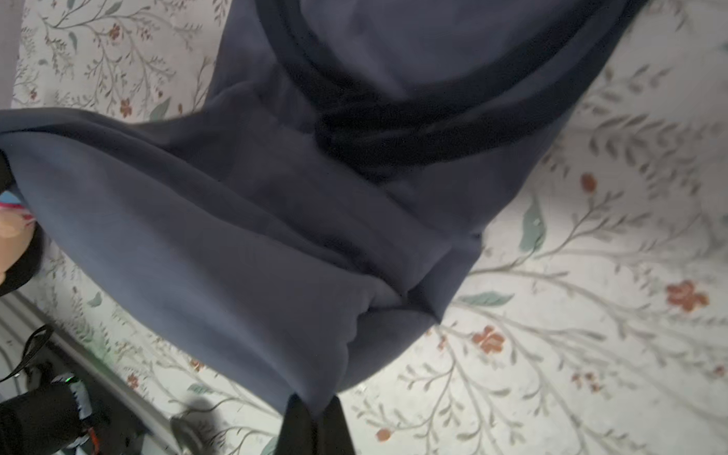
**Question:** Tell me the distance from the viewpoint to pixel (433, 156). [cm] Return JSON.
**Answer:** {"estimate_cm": 21.5}

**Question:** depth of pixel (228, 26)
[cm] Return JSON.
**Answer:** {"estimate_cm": 26.2}

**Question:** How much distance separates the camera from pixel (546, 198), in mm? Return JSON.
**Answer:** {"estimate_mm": 204}

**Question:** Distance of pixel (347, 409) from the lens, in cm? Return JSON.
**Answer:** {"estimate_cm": 24.6}

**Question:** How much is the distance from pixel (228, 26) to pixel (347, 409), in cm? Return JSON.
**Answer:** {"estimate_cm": 28.6}

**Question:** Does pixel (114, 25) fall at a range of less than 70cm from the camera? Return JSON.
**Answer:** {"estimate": true}

